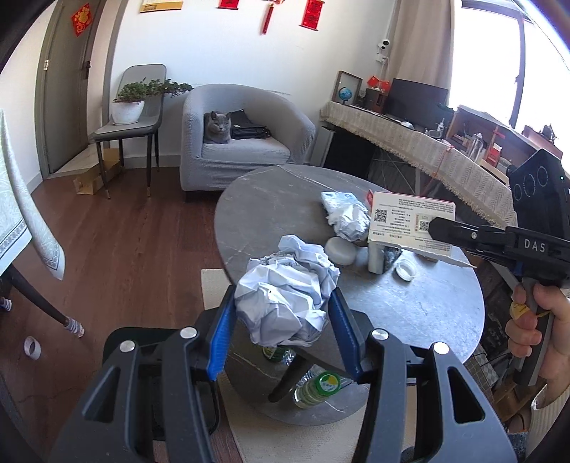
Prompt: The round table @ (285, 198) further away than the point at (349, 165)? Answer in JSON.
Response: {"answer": false}

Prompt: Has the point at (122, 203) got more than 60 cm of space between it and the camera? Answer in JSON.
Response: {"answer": true}

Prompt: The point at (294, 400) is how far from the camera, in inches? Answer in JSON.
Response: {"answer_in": 15.5}

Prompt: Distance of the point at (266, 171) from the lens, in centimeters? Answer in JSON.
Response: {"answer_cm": 41.4}

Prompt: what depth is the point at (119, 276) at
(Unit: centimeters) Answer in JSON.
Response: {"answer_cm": 68.9}

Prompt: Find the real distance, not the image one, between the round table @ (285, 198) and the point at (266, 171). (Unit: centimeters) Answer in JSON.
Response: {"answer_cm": 10.4}

